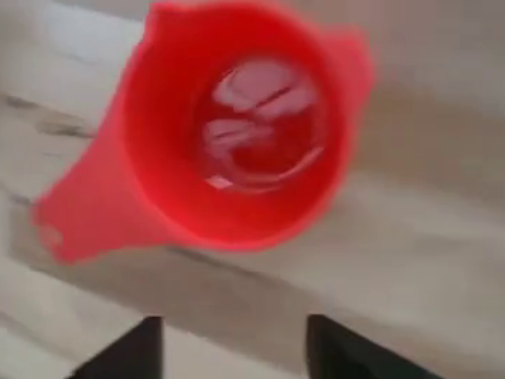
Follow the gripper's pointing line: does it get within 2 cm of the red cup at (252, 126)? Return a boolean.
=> False
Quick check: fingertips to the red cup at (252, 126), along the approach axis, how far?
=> Approximately 4 in.
